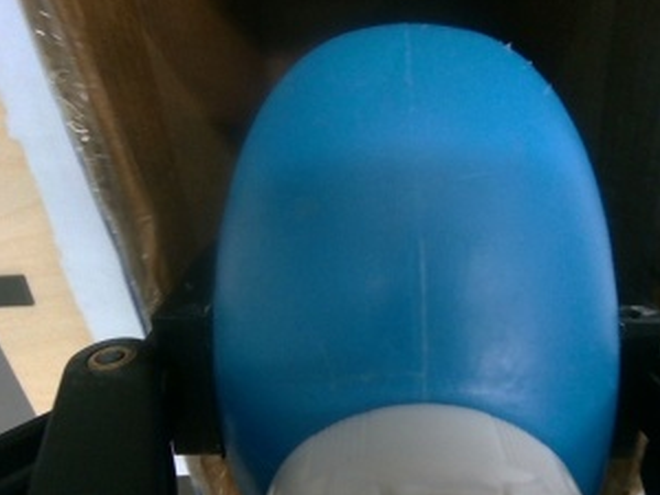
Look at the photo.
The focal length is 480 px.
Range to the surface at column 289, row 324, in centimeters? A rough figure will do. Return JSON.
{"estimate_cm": 7}
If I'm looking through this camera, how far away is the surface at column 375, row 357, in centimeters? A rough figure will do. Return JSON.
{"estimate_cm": 6}
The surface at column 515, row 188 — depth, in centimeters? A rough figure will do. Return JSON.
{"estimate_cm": 7}
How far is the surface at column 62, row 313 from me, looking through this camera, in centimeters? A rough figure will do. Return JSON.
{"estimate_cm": 31}
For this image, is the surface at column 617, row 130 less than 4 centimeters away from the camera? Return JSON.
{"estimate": false}
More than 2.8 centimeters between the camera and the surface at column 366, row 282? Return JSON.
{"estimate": true}
